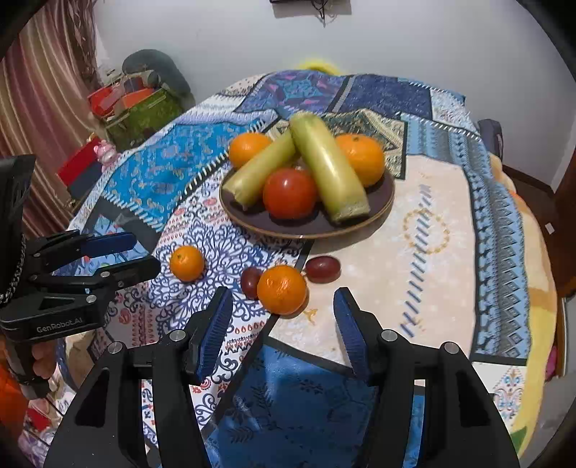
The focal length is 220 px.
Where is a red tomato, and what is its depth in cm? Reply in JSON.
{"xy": [291, 194], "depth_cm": 18.1}
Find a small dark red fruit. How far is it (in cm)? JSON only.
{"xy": [323, 269], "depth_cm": 16.7}
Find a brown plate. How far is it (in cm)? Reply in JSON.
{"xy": [316, 226], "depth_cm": 19.4}
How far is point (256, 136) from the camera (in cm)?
24.4
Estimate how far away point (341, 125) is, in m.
0.330
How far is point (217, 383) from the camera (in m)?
0.133
